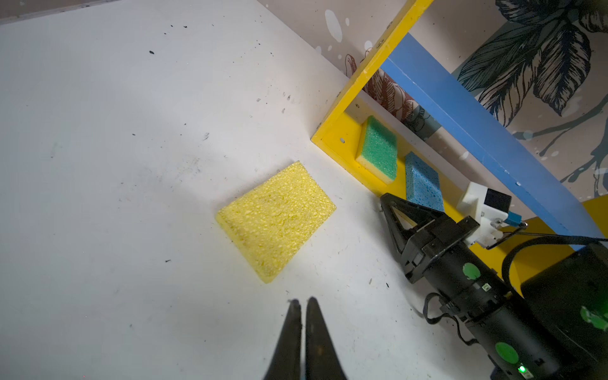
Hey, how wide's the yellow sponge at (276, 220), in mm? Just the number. 73
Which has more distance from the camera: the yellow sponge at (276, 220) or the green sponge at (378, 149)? green sponge
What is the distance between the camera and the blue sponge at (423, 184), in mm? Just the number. 386
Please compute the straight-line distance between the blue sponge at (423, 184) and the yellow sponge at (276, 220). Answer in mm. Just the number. 300
